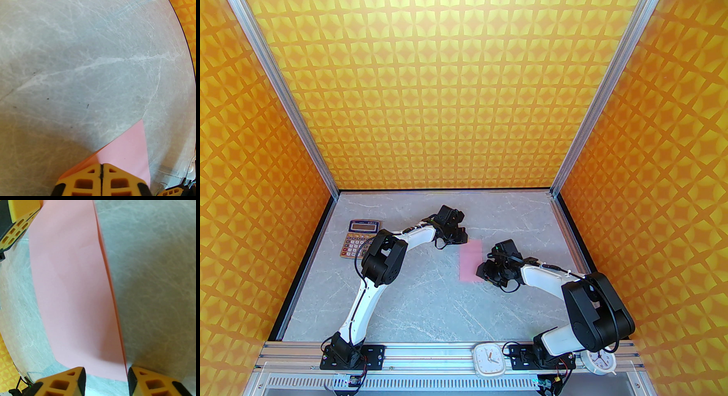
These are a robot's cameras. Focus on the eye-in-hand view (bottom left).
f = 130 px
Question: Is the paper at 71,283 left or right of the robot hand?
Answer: left

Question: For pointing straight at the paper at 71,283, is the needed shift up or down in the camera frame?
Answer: up

